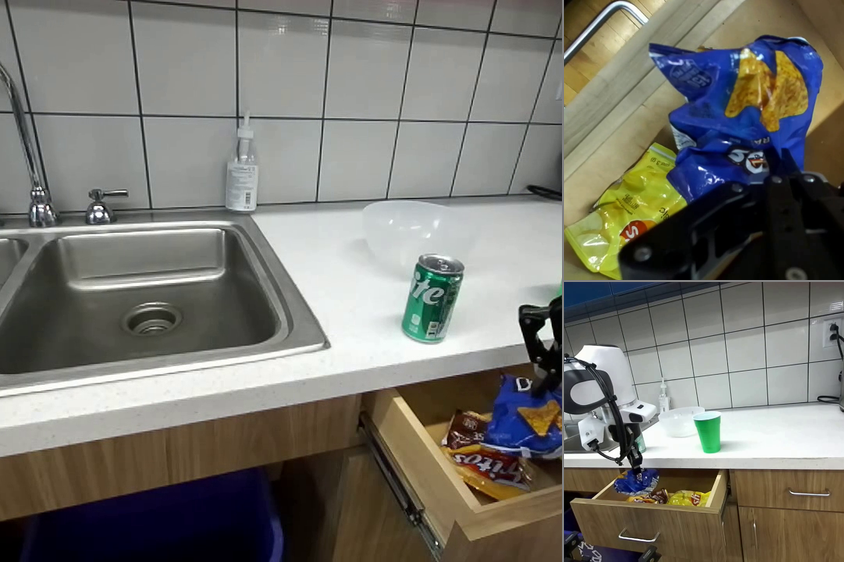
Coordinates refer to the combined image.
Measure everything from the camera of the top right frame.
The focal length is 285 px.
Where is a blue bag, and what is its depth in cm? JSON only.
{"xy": [715, 104], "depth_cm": 13.6}
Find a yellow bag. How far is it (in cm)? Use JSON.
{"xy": [640, 202], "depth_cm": 28.2}
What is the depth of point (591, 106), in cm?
17.8
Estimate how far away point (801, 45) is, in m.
0.14
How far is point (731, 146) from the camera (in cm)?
15.0
